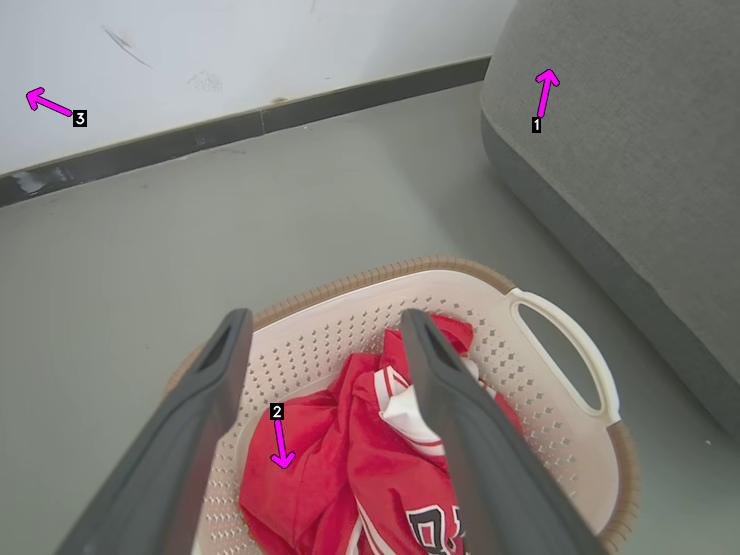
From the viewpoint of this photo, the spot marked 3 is 427 mm away.
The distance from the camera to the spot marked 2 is 289 mm.
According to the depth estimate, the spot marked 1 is 406 mm from the camera.
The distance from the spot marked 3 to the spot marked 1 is 618 mm.
